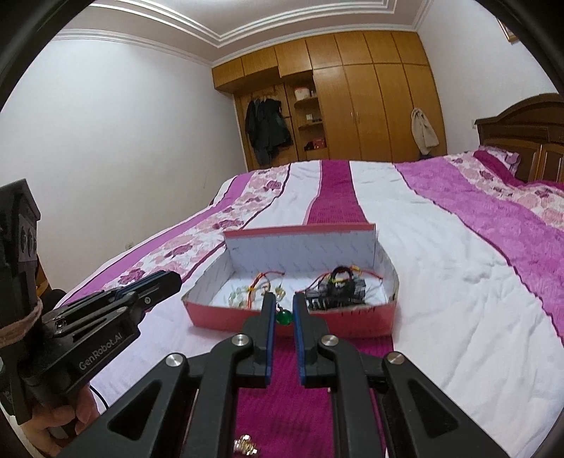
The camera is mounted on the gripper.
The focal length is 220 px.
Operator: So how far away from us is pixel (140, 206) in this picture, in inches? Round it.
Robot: Approximately 63 inches.
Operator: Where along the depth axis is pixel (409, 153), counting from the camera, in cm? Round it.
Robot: The depth is 214 centimetres.
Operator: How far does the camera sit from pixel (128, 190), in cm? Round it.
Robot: About 145 centimetres.
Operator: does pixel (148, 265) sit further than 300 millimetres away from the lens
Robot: Yep
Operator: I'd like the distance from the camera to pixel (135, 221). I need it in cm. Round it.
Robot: About 154 centimetres.
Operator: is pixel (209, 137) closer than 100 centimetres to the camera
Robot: Nope
